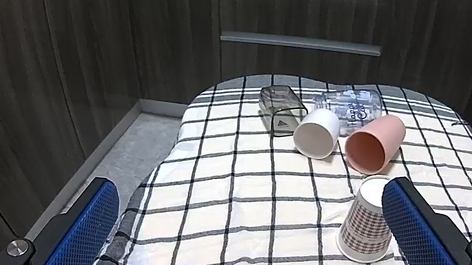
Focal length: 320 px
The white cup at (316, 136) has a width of 6 centimetres.
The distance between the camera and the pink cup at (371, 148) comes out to 48 centimetres.
